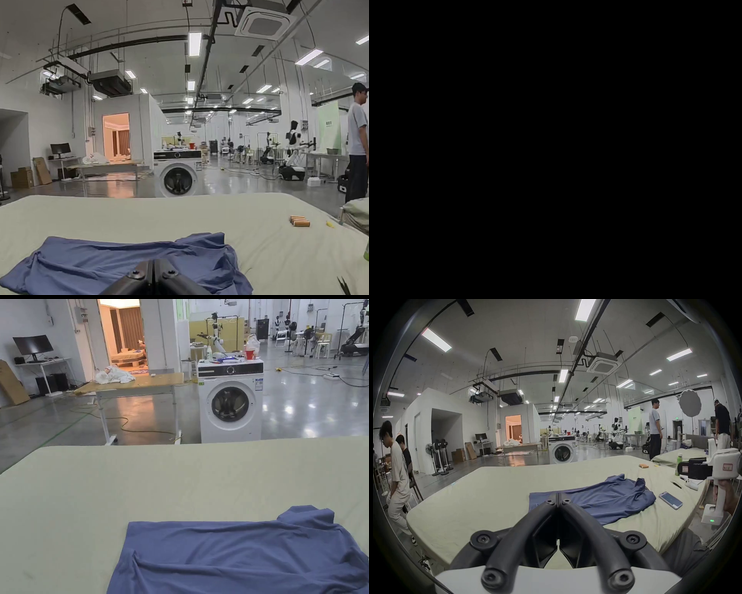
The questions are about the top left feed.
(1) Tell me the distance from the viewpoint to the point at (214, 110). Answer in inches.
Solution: 335 inches from the camera.
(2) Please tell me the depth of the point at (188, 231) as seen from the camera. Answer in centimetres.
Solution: I'd estimate 67 centimetres.
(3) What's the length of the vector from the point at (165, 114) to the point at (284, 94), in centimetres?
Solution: Around 525 centimetres, point to point.
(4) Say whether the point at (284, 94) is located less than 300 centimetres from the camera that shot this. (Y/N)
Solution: N
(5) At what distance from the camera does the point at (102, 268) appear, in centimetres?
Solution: Roughly 39 centimetres.
